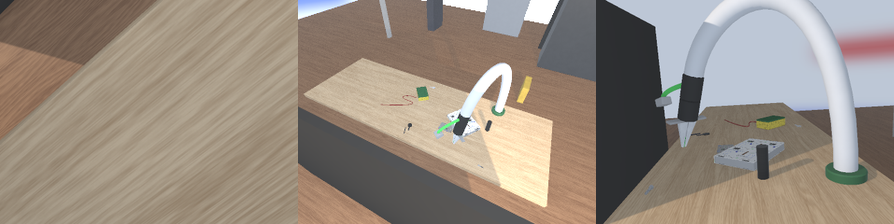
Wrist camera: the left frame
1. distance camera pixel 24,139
19.7 cm
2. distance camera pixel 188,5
15.4 cm
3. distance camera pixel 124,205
19.4 cm
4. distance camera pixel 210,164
17.4 cm
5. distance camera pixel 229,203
17.7 cm
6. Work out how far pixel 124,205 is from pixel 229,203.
5.2 cm
